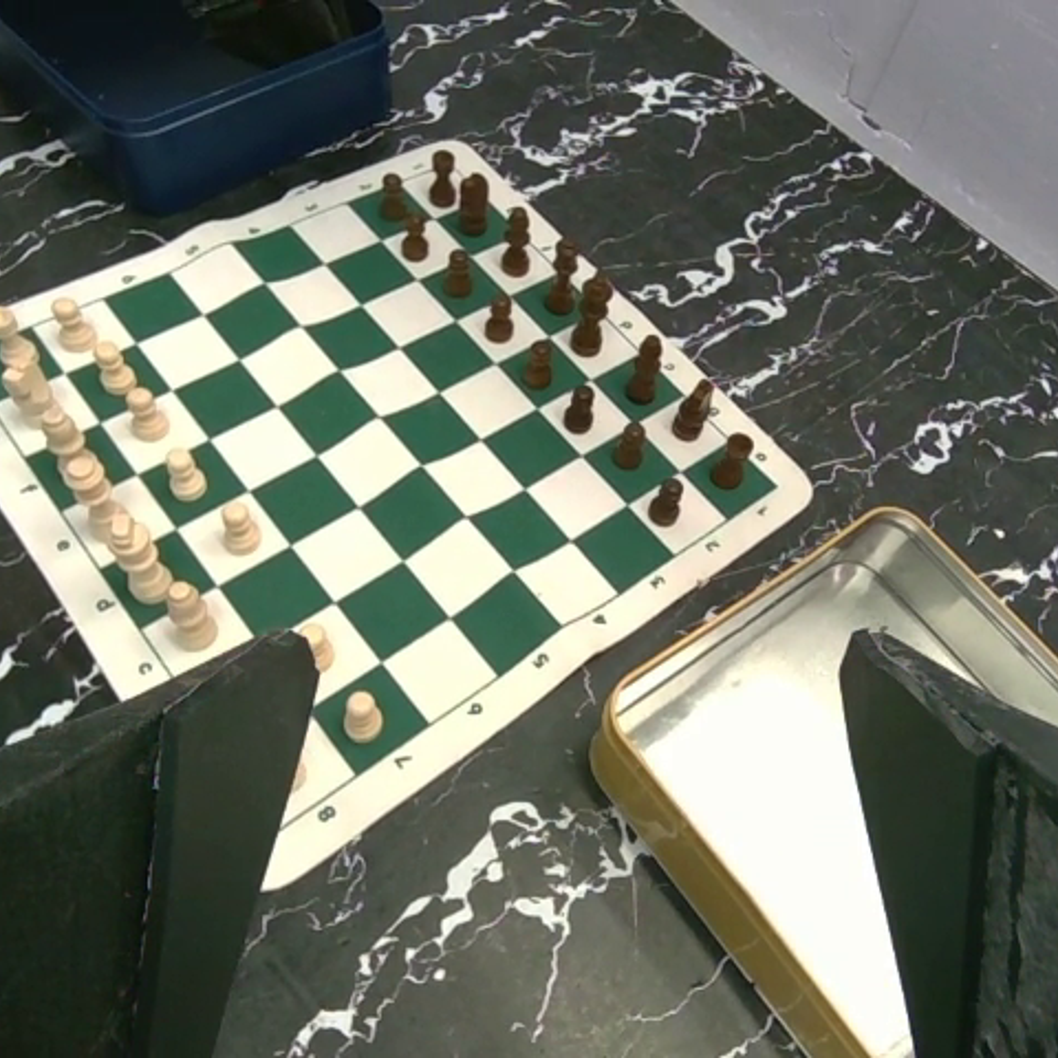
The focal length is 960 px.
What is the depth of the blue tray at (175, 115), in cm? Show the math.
Actual span ≈ 20.4 cm
Opposite edges: (27, 106), (389, 106)
Apparent span = 389 - 27 = 362 px
Distance = focal length · actual span / apparent span = 960 · 20.4 / 362 = 54.1 cm
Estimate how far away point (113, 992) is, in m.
0.091
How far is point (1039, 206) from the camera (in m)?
0.639
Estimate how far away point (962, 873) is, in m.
0.099
